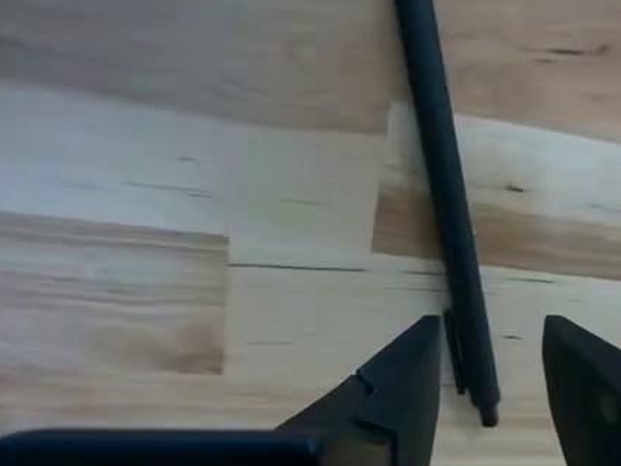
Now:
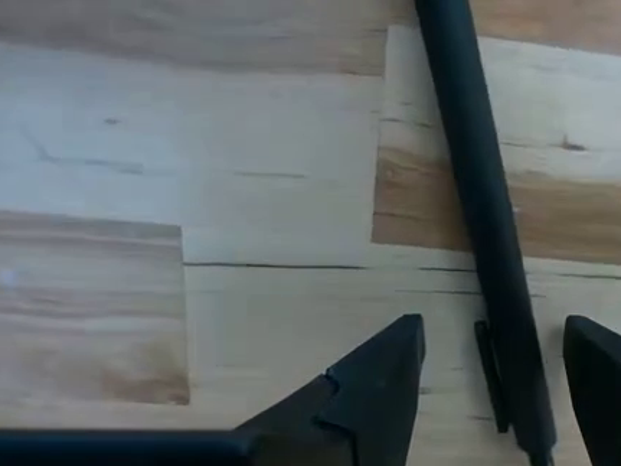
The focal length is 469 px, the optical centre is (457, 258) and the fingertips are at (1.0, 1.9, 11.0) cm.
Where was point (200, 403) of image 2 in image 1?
[232, 373]
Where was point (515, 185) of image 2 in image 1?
[474, 214]
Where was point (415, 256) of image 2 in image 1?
[401, 263]
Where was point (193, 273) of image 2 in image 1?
[234, 272]
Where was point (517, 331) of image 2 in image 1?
[475, 319]
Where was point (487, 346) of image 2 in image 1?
[452, 331]
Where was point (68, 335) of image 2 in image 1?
[131, 318]
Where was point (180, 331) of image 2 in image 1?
[220, 316]
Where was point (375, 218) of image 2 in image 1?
[374, 235]
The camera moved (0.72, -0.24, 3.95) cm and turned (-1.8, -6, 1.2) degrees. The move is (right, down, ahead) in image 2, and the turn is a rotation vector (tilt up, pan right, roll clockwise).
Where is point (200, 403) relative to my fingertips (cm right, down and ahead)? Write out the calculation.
Match in image 1: (232, 373)
Lens distortion: small
Without the rotation = (232, 373) rotated by (1.8, 6, -1.2) degrees = (293, 357)
Parallax in x = 293 - 200 = 93 px
Pixels from centre = 293 - 457 = -164 px
Depth = (focal length * move right - pixels from centre * move ahead) / parallax = (469 * 0.72 - (-164) * 3.95) / 93 = (337.68 - (-647.8)) / 93 = 985.48 / 93 = 10.6 cm
Right of the camera = (x - centre x) * depth / focal length = (200 - 457) * 10.6 / 469 = -5.8 cm
Down from the camera = (y - centre y) * depth / focal length = (403 - 258) * 10.6 / 469 = 3.3 cm
From the fingertips = (right, down, depth) - fingertips = (-5.8, 3.3, 10.6) - (1.0, 1.9, 11.0) = (-6.8, 1.4, -0.4) cm
Is that point where the fingertips would close? no
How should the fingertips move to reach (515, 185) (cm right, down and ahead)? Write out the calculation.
Match in image 1: (474, 214)
Lens distortion: small
Without the rotation = (474, 214) rotated by (1.8, 6, -1.2) degrees = (523, 198)
Parallax in y = 198 - 185 = 13 px
Pixels from centre = 198 - 258 = -60 px
Depth = (focal length * move down - pixels from centre * move ahead) / parallax = (469 * (-0.24) - (-60) * 3.95) / 13 = (-112.56 - (-237)) / 13 = 124.44 / 13 = 9.6 cm
Right of the camera = (x - centre x) * depth / focal length = (515 - 457) * 9.6 / 469 = 1.2 cm
Down from the camera = (y - centre y) * depth / focal length = (185 - 258) * 9.6 / 469 = -1.5 cm
From the fingertips = (right, down, depth) - fingertips = (1.2, -1.5, 9.6) - (1.0, 1.9, 11.0) = (0.2, -3.4, -1.4) cm
Is that point where the fingertips would close? no
